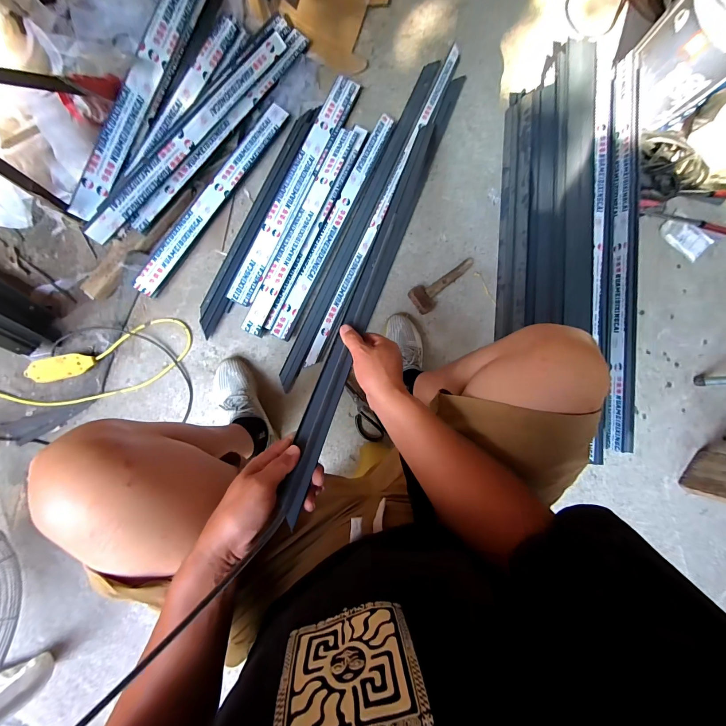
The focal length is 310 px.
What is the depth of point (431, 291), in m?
0.887
